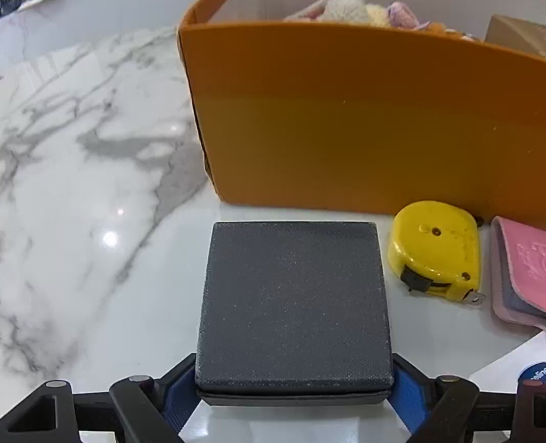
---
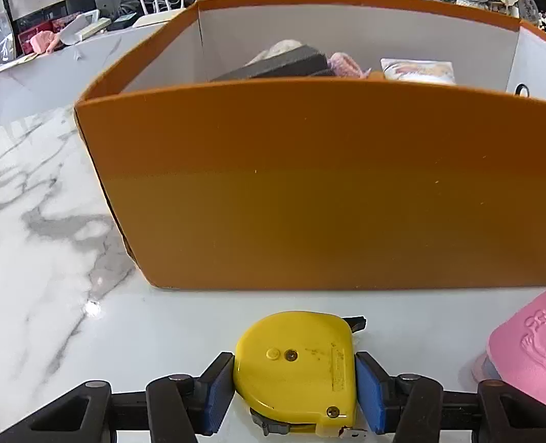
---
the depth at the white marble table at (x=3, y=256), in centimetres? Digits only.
24.6
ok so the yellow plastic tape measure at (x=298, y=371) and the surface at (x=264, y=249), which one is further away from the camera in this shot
surface at (x=264, y=249)
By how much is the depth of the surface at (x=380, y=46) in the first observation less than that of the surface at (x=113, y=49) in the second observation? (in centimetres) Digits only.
113.8
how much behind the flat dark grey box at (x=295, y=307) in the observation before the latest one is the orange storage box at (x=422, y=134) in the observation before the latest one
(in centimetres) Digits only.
4.3
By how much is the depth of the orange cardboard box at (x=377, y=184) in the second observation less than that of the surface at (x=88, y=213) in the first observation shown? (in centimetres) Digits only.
9.3
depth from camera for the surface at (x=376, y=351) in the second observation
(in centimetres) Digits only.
17.3
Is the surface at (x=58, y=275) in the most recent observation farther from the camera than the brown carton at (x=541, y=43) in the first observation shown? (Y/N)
Y
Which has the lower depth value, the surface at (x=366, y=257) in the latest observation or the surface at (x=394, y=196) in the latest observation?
surface at (x=394, y=196) in the latest observation
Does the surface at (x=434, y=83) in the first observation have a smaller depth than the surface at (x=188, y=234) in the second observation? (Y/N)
Y
